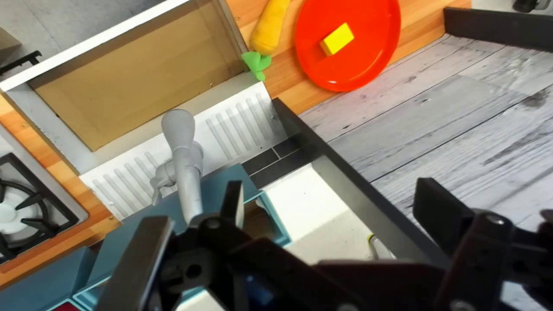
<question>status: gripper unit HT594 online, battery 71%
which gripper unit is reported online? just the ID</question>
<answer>HT594</answer>
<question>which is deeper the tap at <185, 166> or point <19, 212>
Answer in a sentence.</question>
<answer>In terms of distance to the camera, between the tap at <185, 166> and point <19, 212> the larger belongs to point <19, 212>.</answer>
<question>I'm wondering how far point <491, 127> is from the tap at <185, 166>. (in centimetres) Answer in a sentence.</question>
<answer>In the real scene, the tap at <185, 166> and point <491, 127> are separated by 33.6cm, point to point.</answer>
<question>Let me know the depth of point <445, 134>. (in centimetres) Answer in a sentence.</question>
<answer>Measured from the camera, point <445, 134> is 37.4cm away.</answer>
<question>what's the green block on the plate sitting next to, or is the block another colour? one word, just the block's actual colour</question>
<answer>Yellow</answer>
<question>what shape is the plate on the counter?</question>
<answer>round</answer>
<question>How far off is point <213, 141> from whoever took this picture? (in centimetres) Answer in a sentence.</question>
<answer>Point <213, 141> has a depth from the camera of 52.6cm.</answer>
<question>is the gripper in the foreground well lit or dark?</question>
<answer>The gripper is very dark, nearly black, against a brighter scene.</answer>
